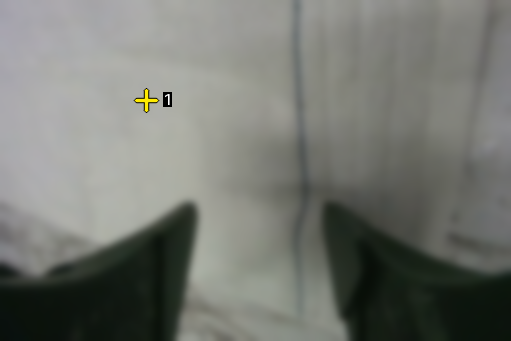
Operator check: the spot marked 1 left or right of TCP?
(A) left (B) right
(A) left
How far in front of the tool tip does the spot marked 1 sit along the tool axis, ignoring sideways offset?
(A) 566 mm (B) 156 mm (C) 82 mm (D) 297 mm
(C) 82 mm
